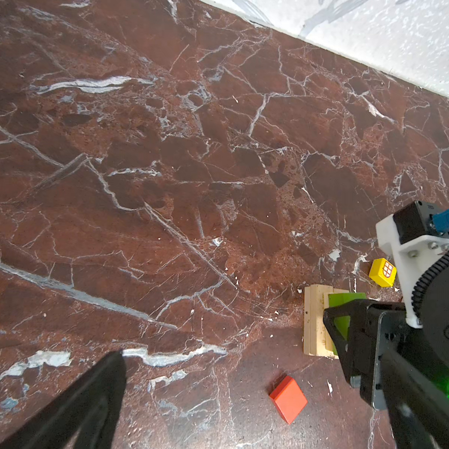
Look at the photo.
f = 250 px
If I poke the yellow cube @ 382,272 on its right side, will it slide toward the centre of the photo?
yes
Is the red cube @ 288,396's pixel column index in the image higher than the yellow cube @ 382,272's?
no
